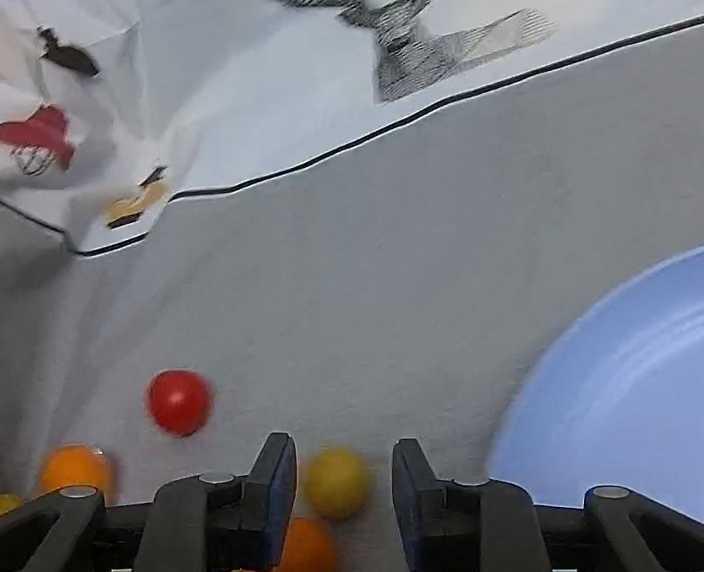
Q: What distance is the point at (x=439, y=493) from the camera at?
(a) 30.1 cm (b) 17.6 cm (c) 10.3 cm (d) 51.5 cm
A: c
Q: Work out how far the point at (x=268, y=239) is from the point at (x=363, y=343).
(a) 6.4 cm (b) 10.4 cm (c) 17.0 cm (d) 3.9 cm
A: b
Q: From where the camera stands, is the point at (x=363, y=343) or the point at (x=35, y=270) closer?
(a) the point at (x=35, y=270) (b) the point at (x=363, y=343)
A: b
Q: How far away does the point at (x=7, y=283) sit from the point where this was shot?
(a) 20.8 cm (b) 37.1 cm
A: b
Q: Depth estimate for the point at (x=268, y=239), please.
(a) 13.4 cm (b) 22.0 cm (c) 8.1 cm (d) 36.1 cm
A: d
